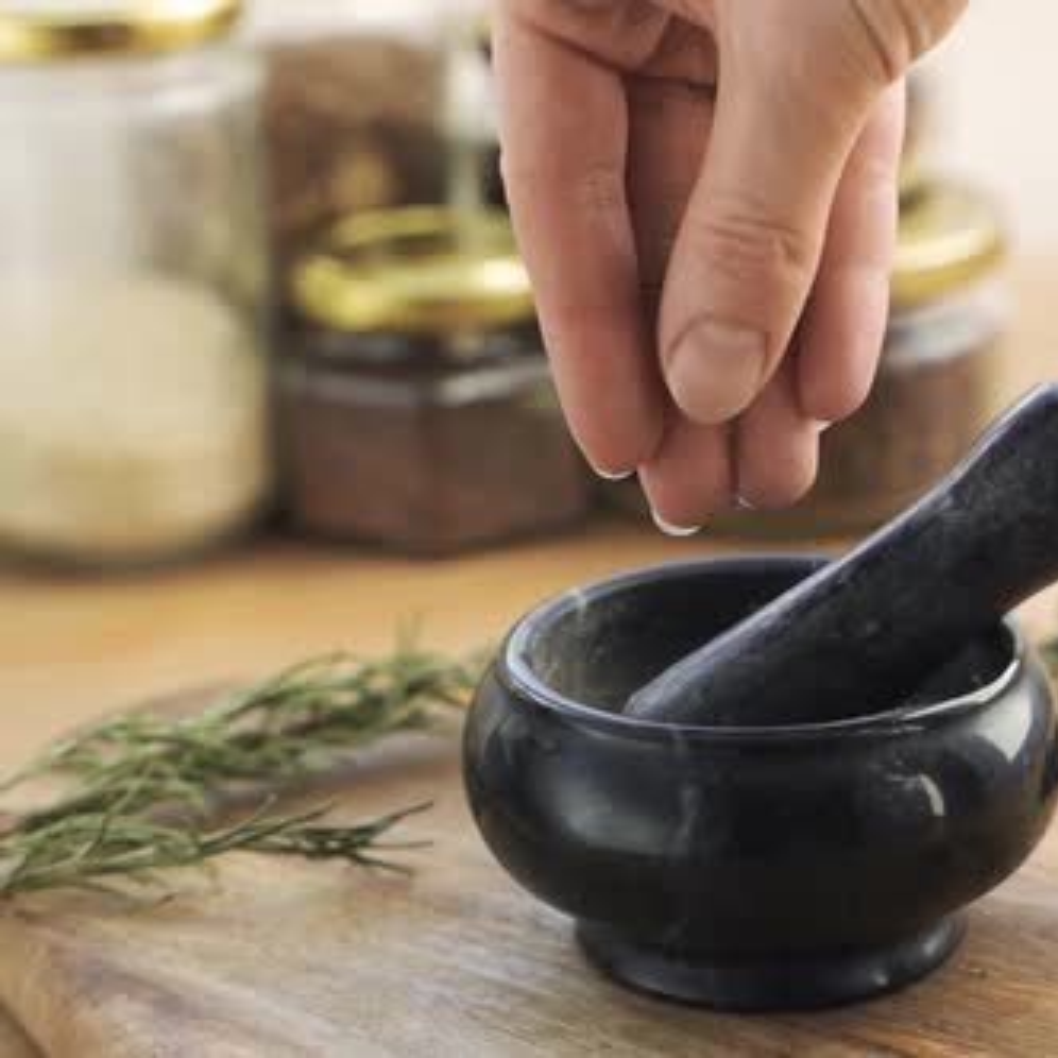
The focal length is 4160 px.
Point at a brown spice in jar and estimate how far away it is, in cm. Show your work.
Position in the image: (431, 457)
Edges: (285, 444), (584, 470)
Size in pixels = √((584 − 285)² + (470 − 444)²) = 300 px
Actual size ≈ 7.0 cm
Distance from the camera = focal length × actual size ÷ size in pixels = 4160 × 7.0 ÷ 300 = 97.1 cm
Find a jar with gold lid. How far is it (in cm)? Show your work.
Position in the image: (913, 371)
Edges: (839, 533), (989, 199)
Size in pixels = √((989 − 839)² + (533 − 199)²) = 366 px
Actual size ≈ 8.6 cm
Distance from the camera = focal length × actual size ÷ size in pixels = 4160 × 8.6 ÷ 366 = 97.7 cm
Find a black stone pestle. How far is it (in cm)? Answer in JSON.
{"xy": [928, 575], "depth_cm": 70.1}
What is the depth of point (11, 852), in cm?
74.4
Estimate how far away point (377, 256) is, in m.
0.97
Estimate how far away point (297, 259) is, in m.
0.98
